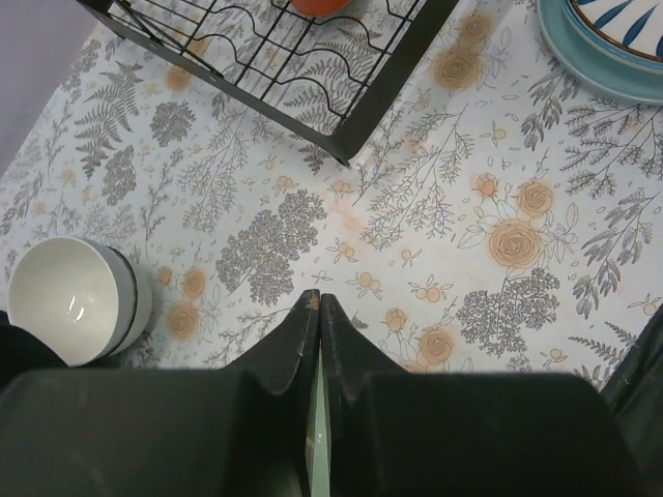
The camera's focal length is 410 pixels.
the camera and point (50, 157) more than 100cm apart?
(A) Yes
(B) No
B
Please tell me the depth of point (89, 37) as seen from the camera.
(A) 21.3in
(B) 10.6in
A
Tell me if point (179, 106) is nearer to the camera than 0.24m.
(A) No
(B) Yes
A
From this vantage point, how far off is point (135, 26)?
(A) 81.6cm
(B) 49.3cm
B
